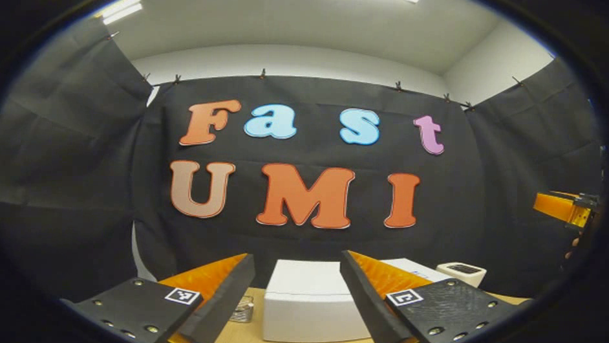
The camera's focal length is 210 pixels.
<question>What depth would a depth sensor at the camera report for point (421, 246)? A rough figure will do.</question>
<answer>673 millimeters.</answer>
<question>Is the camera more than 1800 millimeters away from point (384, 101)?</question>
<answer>No.</answer>
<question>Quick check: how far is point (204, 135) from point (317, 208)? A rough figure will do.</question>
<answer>537 millimeters.</answer>
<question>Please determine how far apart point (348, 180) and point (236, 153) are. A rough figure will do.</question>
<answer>421 millimeters.</answer>
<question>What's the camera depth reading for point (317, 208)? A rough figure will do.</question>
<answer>715 millimeters.</answer>
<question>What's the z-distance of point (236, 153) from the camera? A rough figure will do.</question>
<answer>722 millimeters.</answer>
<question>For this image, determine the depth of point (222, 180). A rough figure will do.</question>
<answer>705 millimeters.</answer>
